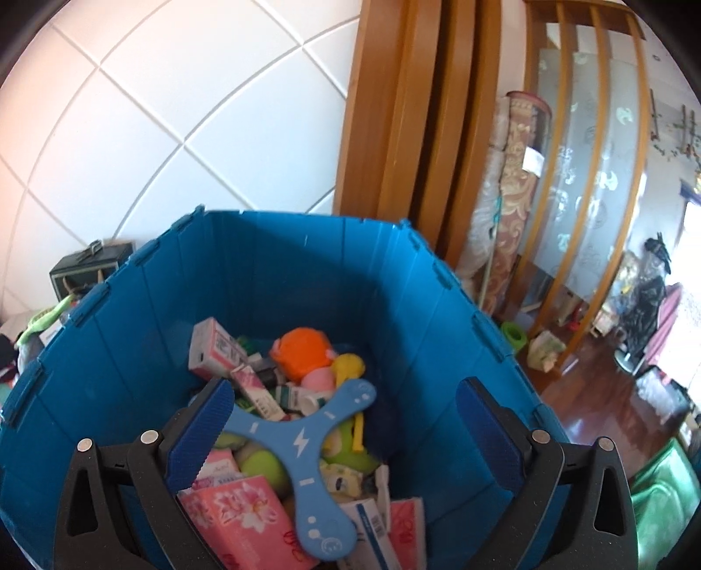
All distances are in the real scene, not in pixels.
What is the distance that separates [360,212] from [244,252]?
35.7 centimetres

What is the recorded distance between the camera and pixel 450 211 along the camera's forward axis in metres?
0.798

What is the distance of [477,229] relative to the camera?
2.757 feet

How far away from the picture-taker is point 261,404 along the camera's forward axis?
37.6 cm

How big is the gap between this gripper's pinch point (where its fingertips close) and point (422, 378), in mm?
232

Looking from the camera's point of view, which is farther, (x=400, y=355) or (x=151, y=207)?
(x=151, y=207)

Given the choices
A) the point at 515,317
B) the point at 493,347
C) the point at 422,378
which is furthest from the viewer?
the point at 515,317

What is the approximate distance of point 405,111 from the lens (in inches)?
21.56

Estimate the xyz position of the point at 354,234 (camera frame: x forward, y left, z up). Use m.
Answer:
(0.476, -0.014, 0.117)

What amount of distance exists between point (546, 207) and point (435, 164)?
628 millimetres

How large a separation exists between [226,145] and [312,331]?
1.679ft

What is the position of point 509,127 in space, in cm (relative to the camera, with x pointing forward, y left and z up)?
(71.2, -60.0, 63.3)

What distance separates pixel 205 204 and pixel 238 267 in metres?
0.288

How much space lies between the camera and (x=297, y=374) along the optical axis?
0.439m

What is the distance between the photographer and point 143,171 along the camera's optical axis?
486 mm

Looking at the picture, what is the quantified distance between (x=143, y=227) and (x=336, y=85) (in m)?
0.651

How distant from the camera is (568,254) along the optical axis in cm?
80.9

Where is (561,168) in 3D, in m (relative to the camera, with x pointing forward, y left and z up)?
(0.752, -0.887, 0.543)

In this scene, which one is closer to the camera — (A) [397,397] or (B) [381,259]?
(A) [397,397]

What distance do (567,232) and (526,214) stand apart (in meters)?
0.232

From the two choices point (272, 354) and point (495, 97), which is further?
point (495, 97)

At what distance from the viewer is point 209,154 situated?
0.547 meters

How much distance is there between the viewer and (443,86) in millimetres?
545

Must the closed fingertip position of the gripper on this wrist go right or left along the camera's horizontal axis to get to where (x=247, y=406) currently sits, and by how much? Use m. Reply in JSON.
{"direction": "left", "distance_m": 0.155}

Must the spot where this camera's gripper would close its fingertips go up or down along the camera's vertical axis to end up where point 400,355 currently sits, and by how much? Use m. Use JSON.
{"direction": "down", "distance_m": 0.052}

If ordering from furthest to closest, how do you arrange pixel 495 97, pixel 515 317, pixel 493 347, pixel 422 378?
pixel 515 317 → pixel 495 97 → pixel 422 378 → pixel 493 347

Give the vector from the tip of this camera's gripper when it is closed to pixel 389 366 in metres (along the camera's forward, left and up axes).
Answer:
(0.317, -0.072, -0.078)
